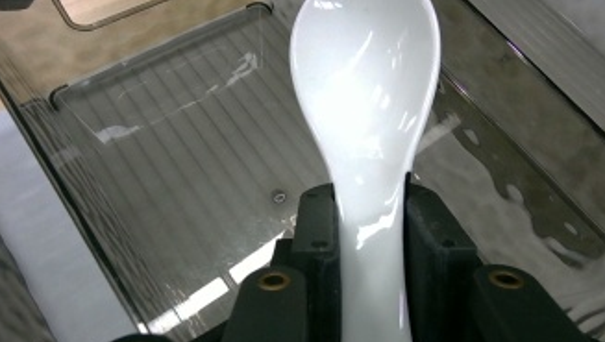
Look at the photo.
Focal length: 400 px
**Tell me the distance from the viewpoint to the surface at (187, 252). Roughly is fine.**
Roughly 21cm.

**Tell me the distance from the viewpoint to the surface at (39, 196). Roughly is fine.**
Roughly 22cm.

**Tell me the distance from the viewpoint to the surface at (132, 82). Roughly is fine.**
Roughly 25cm.

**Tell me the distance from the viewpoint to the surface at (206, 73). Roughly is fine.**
Roughly 26cm.

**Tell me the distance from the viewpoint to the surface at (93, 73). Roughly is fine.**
Roughly 25cm.

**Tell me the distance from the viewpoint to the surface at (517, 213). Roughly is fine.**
Roughly 22cm.

